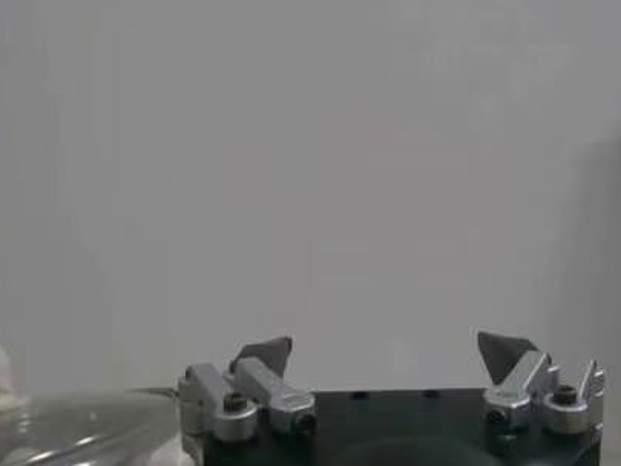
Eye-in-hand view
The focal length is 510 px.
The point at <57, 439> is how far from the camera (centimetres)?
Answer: 28.0 cm or so.
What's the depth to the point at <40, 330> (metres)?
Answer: Roughly 0.667 m from the viewpoint.
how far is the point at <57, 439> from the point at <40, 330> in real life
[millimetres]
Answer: 435 mm or so.
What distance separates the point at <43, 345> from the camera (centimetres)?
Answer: The point at <43, 345> sits about 66.5 cm away.
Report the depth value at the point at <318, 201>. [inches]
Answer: The point at <318, 201> sits about 27.0 in away.
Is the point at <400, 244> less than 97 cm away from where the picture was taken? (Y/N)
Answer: Y
